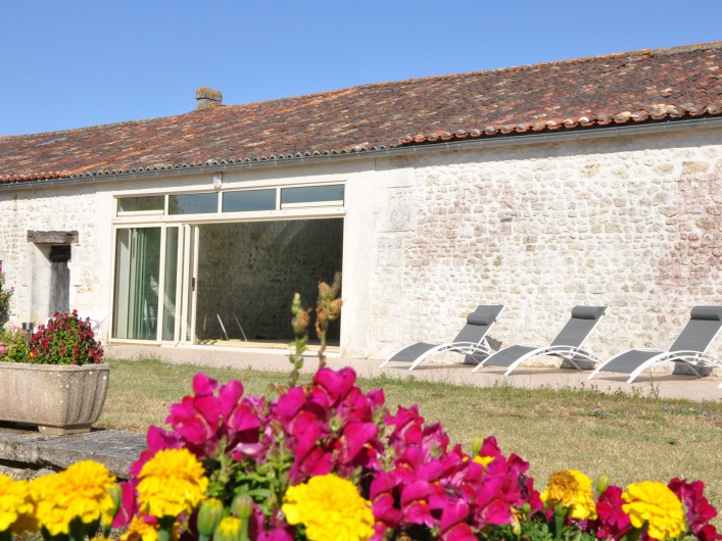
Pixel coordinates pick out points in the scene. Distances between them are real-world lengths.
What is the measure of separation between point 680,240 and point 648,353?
179 centimetres

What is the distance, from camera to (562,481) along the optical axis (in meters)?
2.07

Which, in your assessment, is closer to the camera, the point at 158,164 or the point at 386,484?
the point at 386,484

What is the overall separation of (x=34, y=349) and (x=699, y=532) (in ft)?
11.4

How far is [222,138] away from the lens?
1624 cm

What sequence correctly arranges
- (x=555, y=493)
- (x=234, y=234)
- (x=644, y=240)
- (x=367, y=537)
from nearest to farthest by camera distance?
(x=367, y=537)
(x=555, y=493)
(x=644, y=240)
(x=234, y=234)

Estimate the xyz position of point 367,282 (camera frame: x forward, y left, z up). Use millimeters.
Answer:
(13133, -90, -172)

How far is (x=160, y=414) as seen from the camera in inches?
270

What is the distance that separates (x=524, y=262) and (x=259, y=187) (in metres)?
4.53

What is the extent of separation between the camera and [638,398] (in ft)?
27.1

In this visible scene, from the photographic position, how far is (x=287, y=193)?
14040mm

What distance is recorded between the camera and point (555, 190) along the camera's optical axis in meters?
11.9

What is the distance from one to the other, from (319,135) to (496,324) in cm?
449

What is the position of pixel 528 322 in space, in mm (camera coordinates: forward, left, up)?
(11983, -2241, -690)

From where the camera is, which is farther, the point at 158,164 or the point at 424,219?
the point at 158,164

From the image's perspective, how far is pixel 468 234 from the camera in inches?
492

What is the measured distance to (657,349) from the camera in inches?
426

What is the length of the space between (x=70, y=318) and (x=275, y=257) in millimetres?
14463

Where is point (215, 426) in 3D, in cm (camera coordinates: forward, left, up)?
(174, 28, -30)

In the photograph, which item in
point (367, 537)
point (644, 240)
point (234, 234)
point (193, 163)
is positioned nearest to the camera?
point (367, 537)

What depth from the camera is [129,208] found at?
52.2ft

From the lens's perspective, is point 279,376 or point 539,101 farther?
point 539,101

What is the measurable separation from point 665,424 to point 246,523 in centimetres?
605
